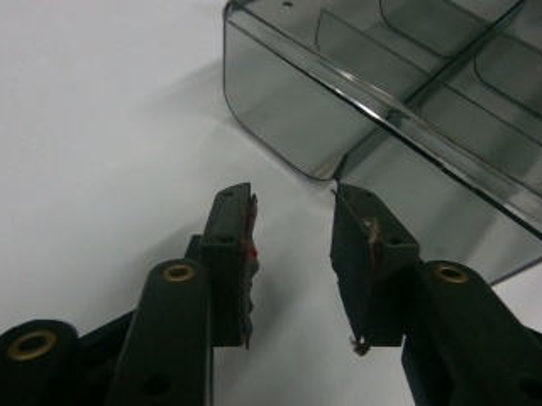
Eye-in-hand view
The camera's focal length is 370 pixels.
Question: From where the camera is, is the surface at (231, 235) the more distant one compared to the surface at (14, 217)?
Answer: no

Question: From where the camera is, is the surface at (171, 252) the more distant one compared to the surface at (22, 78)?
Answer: no

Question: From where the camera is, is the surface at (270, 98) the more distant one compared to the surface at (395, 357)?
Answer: yes

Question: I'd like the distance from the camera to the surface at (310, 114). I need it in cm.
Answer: about 12.9 centimeters

